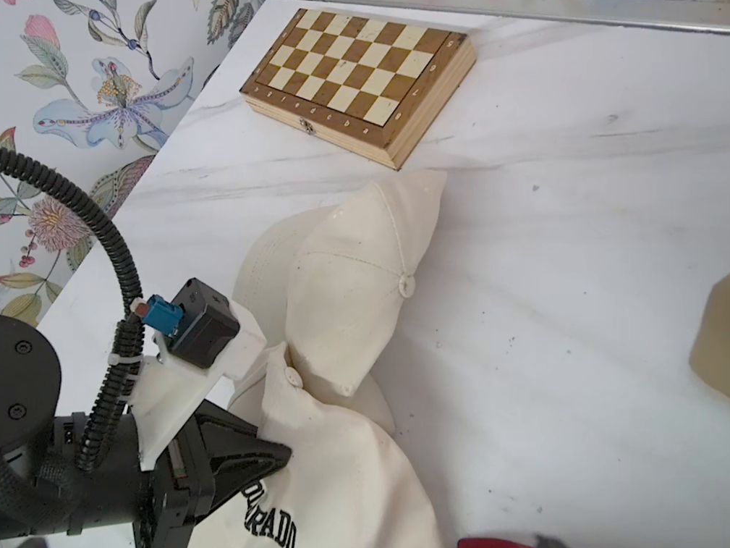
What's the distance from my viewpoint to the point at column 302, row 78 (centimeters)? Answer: 52.0 centimeters
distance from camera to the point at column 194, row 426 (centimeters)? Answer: 26.4 centimeters
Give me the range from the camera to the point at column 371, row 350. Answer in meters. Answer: 0.319 meters
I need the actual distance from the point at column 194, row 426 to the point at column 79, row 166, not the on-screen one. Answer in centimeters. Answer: 53.5 centimeters
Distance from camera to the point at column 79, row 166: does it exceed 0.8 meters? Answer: No
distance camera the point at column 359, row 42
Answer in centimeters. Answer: 50.1 centimeters
